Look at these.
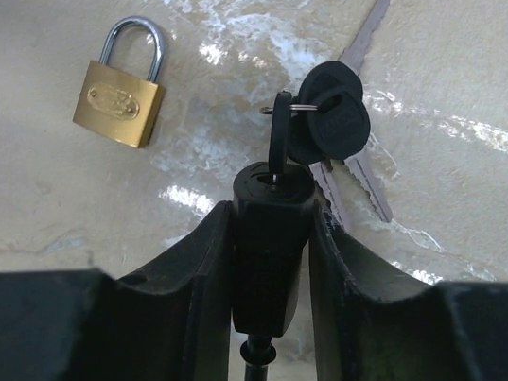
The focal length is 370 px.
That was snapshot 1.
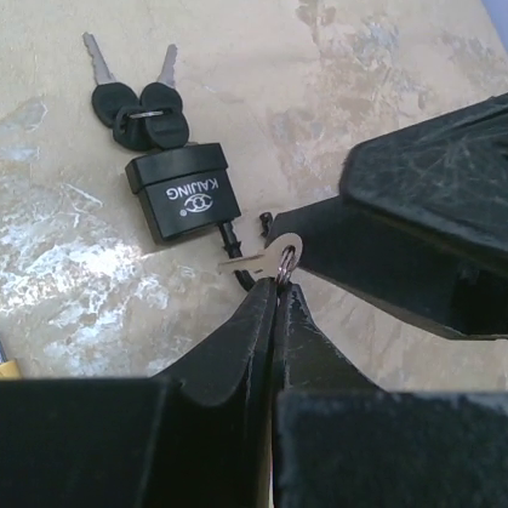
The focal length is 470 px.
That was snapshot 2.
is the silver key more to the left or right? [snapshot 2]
left

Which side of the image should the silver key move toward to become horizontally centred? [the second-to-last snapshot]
left

